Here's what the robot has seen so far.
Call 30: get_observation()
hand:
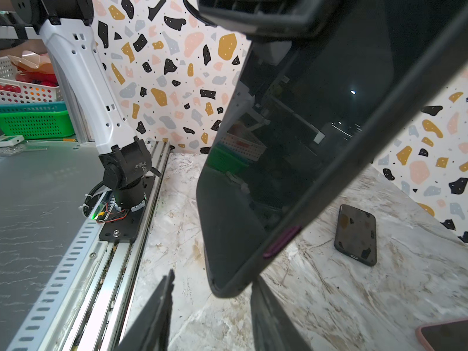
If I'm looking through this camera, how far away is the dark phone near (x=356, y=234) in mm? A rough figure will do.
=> 465mm
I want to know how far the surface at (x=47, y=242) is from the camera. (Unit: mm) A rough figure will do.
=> 336mm
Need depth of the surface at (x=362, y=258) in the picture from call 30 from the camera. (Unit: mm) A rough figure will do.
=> 420mm
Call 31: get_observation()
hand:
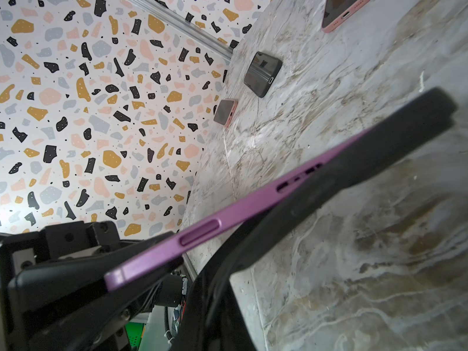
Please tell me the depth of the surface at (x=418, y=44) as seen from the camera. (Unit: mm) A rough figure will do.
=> 190mm
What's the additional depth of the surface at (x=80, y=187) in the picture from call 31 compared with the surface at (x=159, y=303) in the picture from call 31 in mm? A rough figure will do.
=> 213mm
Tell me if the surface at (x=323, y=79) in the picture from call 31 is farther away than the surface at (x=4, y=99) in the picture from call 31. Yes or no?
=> no
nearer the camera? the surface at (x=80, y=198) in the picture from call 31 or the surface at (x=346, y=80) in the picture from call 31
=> the surface at (x=346, y=80) in the picture from call 31
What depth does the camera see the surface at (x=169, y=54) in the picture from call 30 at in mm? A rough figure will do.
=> 570mm
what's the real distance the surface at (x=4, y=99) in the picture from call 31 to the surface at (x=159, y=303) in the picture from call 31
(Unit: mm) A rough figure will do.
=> 754mm
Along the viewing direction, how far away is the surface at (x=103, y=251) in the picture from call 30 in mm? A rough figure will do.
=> 343mm
